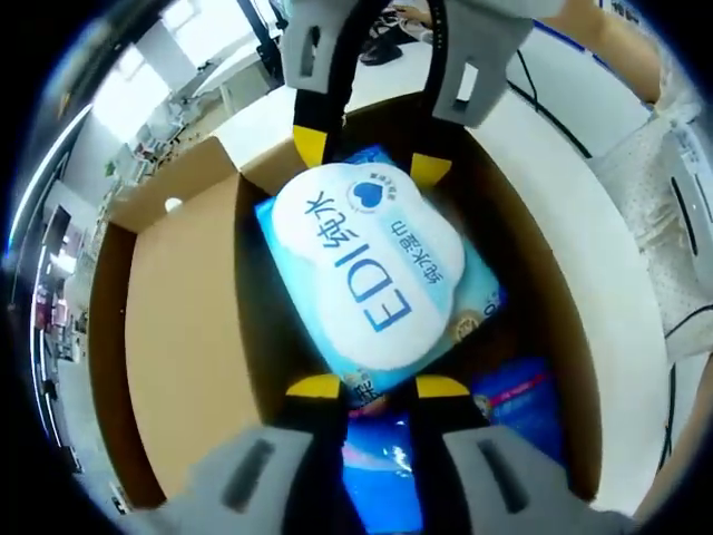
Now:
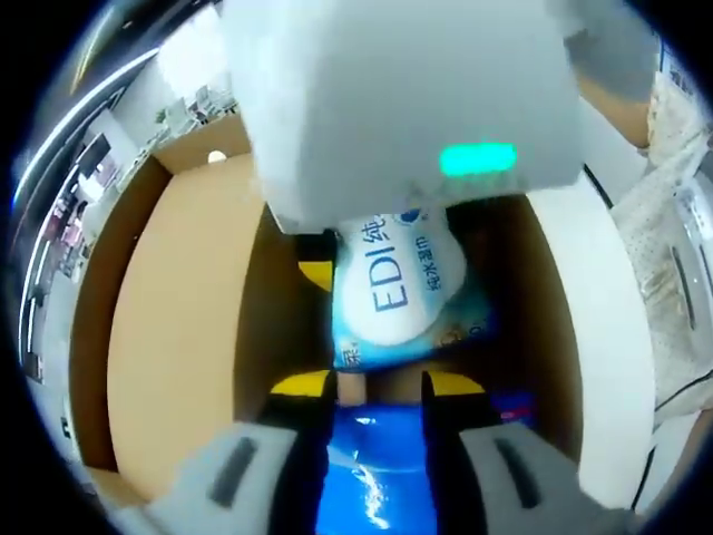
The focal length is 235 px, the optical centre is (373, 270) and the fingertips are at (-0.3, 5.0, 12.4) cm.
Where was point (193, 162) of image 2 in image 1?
[152, 216]
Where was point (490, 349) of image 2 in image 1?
[504, 323]
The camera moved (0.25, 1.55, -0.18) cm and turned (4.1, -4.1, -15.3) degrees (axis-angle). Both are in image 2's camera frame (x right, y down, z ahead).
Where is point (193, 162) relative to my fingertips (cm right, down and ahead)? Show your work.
Same point in image 1: (152, 216)
Lens distortion: too large to triangulate
Depth ≈ 15.8 cm
Right of the camera ≈ -17.5 cm
Down from the camera ≈ -10.5 cm
Offset = (right, down, depth) - fingertips = (-17.5, -10.5, 15.8) - (-0.3, 5.0, 12.4) = (-17.2, -15.5, 3.4) cm
Between the fingers? no
